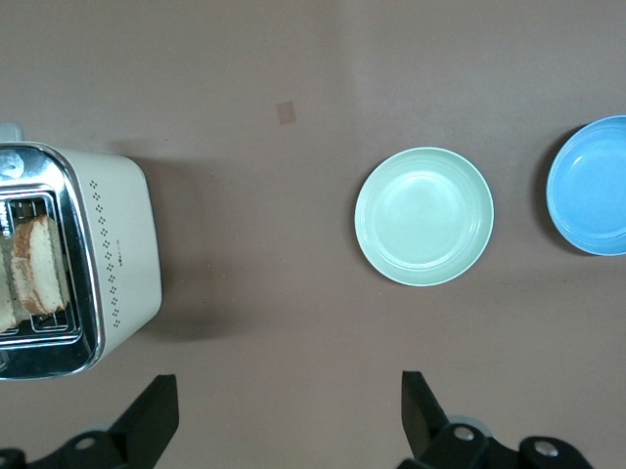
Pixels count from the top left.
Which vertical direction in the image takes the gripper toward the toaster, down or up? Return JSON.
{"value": "up"}

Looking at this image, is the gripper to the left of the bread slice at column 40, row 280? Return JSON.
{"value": false}

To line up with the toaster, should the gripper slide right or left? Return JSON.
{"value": "left"}

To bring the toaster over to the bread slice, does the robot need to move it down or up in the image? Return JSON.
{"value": "down"}

